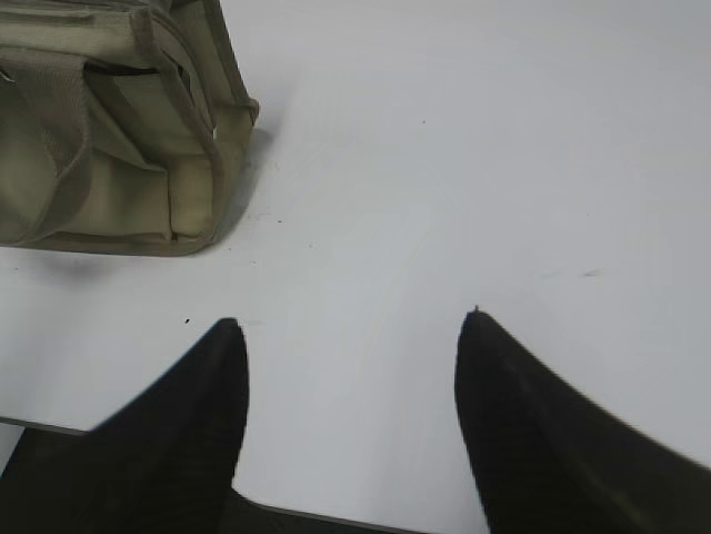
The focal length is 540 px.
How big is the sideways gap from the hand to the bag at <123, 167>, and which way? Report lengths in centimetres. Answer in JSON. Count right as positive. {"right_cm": -15.8}
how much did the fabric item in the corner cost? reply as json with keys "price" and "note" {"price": null, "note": "can't tell the price from a photo"}
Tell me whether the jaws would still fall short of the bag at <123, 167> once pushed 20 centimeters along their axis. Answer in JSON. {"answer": true}
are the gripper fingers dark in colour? yes, both fingers look black.
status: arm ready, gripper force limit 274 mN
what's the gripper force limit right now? 274 mN
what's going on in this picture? two black gripper fingers reach over a mostly empty white tabletop with a few small marks, and an olive green fabric bag sits at the top left.
